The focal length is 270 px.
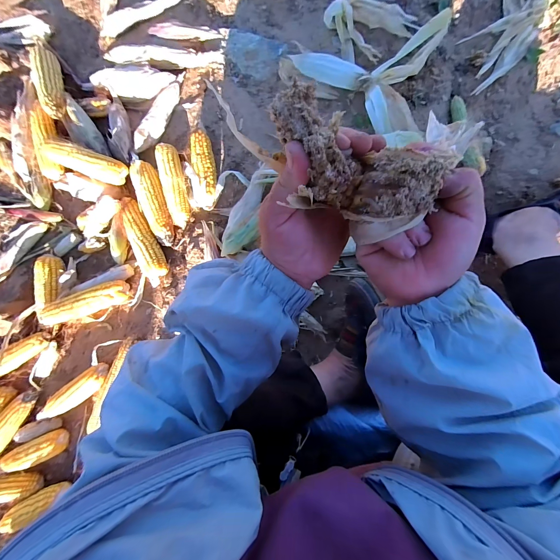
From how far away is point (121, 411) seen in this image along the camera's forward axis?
0.211 m

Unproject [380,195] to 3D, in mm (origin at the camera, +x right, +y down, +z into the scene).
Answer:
(66, -55, 176)

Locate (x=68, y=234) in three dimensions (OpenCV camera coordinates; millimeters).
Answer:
(-464, -99, 586)

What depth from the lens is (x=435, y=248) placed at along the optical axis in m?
0.188

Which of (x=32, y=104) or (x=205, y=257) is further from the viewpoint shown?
(x=32, y=104)

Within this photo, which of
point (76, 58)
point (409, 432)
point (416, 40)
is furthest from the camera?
point (76, 58)

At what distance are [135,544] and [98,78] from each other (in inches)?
32.74

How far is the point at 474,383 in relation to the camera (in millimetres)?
190

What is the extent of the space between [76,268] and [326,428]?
1.982 feet

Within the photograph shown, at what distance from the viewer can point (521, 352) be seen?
8.09 inches

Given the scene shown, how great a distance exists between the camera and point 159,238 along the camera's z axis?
0.556 m

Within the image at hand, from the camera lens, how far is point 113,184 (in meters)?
0.575

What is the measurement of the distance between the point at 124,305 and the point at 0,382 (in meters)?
0.284

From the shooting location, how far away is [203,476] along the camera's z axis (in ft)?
0.527

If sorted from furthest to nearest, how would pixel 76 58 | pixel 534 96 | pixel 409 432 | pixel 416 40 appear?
pixel 76 58 → pixel 534 96 → pixel 416 40 → pixel 409 432

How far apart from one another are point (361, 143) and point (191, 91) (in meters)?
0.617

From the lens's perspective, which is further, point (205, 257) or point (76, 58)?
point (76, 58)

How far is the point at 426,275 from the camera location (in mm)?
191

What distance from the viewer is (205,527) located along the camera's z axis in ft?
0.469

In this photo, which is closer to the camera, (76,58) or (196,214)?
(196,214)

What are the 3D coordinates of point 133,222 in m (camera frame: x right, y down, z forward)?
(-0.303, -0.120, 0.553)

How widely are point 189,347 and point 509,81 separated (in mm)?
820

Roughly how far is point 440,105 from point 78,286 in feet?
2.805
